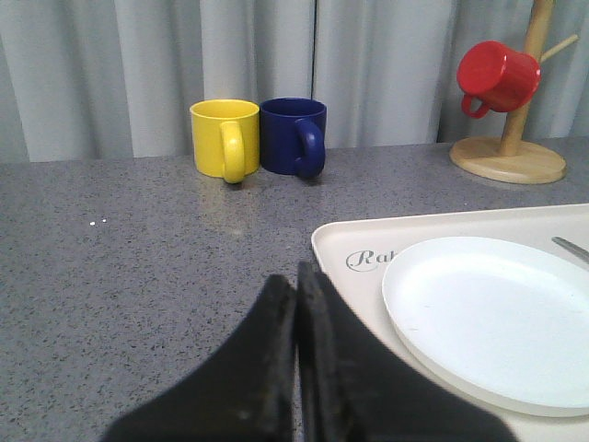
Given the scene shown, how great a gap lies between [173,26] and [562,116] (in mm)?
611

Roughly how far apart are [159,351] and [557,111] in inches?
27.48

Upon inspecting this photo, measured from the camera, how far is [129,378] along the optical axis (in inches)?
11.87

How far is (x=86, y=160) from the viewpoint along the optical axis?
2.057 ft

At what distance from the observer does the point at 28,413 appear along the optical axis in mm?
276

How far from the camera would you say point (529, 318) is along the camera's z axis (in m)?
0.355

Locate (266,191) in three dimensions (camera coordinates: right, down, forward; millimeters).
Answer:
(-36, -12, 554)

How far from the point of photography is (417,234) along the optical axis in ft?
1.521

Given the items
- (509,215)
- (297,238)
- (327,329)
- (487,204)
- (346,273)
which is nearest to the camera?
(327,329)

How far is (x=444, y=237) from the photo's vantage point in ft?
1.512

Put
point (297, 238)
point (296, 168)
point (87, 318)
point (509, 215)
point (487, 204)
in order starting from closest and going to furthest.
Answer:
point (87, 318) → point (297, 238) → point (509, 215) → point (487, 204) → point (296, 168)

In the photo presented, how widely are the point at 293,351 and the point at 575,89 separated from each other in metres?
0.778

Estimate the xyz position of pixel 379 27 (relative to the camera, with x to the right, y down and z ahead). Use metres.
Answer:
(0.116, -0.239, 0.627)

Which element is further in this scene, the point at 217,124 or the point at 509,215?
the point at 217,124

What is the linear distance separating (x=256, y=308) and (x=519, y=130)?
2.017 ft

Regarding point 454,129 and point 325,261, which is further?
point 454,129

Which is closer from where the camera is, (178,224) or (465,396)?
(465,396)

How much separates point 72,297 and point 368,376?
0.363 m

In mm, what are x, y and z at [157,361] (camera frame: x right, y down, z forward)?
(-95, 111, 314)

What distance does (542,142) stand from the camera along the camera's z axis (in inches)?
28.38

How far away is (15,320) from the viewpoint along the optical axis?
34.8 centimetres

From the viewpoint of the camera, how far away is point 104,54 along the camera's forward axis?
1.982 ft

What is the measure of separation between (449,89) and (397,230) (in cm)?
32.1
